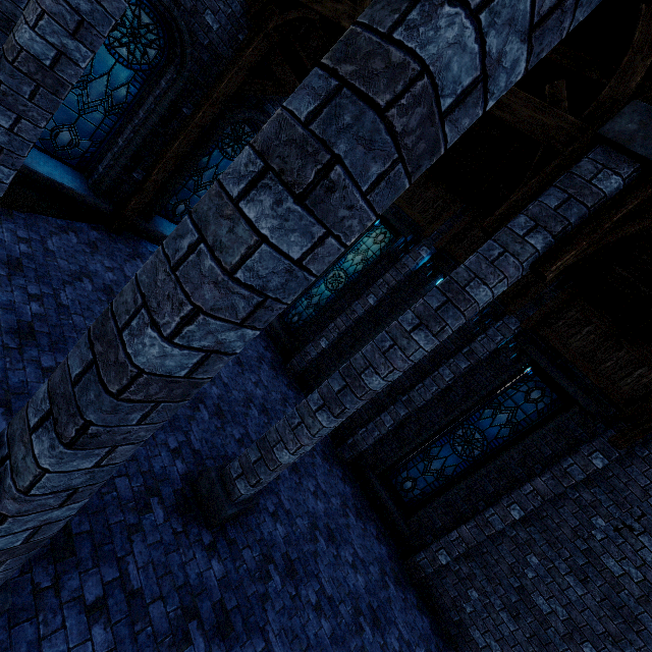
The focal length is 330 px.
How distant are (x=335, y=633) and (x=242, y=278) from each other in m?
6.29

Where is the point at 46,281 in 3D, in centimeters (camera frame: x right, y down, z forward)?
(-482, -76, 561)

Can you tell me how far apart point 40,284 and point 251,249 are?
242 inches

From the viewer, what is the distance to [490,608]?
22.6ft

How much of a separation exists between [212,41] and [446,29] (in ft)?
26.7

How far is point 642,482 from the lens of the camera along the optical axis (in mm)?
6230

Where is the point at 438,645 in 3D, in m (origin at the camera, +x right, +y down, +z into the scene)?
(2.33, 6.62, 6.76)

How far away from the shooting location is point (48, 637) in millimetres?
2883

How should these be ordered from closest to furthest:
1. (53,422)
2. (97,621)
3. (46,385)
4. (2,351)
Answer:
(53,422), (46,385), (97,621), (2,351)

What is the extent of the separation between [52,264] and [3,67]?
11.9 feet

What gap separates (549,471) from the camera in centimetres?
684

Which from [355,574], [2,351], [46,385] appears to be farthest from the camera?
[355,574]

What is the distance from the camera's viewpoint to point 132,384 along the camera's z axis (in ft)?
4.89

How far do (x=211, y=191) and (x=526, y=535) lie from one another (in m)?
8.76

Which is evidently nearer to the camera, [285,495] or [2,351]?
[2,351]

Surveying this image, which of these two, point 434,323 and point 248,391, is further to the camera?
point 248,391

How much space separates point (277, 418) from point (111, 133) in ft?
25.1

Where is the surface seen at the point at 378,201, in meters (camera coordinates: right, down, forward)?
(0.23, -0.55, 1.45)

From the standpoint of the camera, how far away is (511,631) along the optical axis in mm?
6672

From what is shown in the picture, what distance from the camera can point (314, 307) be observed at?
10.9 meters

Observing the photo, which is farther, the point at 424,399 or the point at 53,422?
the point at 424,399

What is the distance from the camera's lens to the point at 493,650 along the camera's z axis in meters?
6.74

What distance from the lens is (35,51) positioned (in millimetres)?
3225
